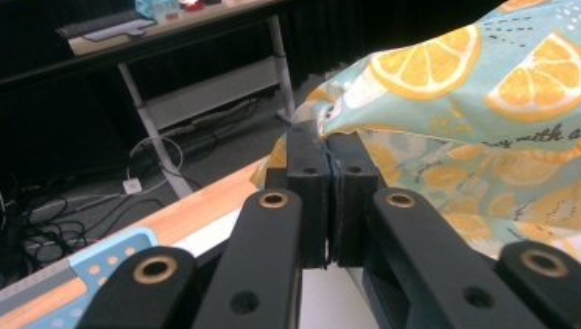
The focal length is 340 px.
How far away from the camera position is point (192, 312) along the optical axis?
61mm

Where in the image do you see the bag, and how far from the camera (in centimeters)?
(485, 102), 10.9 centimeters

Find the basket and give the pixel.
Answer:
(117, 254)

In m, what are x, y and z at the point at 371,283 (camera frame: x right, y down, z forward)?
(0.021, 0.030, 0.085)

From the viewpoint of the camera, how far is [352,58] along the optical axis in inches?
100.54

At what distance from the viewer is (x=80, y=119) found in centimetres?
153.2

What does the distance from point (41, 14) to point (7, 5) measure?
0.103 metres

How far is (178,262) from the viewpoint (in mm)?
63

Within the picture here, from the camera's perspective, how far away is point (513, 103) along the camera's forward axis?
0.354 feet

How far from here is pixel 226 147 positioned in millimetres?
1883

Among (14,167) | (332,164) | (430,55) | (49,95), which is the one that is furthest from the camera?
(14,167)

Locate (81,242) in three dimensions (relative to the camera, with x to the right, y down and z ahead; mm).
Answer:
(-875, 327, 1432)

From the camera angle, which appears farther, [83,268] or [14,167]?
[14,167]

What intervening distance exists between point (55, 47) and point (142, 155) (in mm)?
564

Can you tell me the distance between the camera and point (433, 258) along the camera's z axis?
60 millimetres

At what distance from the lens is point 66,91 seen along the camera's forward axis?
1.453 metres

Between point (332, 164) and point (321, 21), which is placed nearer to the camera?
point (332, 164)

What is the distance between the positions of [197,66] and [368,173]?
5.651 feet

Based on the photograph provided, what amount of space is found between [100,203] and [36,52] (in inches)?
27.21
